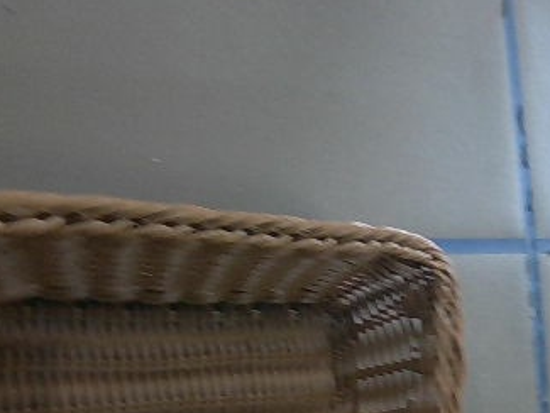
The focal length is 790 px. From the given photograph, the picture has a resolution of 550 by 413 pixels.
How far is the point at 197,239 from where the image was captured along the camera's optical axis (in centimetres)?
33.0

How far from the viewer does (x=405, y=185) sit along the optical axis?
1.538ft

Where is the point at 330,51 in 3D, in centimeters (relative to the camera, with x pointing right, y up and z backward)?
(3.3, 8.9, -46.1)

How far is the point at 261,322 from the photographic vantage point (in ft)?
1.303

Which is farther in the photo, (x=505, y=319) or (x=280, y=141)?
(x=505, y=319)

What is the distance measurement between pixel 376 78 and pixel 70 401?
253 millimetres

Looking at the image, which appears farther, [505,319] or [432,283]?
[505,319]

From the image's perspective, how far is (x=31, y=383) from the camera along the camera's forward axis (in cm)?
33.9

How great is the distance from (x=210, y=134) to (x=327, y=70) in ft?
0.285

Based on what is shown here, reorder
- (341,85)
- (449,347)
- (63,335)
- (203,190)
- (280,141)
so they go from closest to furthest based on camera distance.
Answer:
(63,335), (449,347), (203,190), (280,141), (341,85)

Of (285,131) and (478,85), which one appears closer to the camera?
(285,131)

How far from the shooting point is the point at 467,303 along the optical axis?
0.475m

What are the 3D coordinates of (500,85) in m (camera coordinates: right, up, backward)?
(0.152, 0.082, -0.525)

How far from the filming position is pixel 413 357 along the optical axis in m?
0.385

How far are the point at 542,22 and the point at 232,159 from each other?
0.908ft

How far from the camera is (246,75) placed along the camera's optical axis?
0.431m

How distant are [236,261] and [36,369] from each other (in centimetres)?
9.5

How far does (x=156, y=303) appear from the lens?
14.74 inches

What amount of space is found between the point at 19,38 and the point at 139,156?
73 millimetres

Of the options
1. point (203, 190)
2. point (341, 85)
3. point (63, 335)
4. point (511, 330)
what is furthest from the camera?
point (511, 330)

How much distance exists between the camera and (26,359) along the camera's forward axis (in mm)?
341

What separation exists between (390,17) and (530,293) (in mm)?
199

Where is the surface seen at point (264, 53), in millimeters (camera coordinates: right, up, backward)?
(-5, 83, -438)
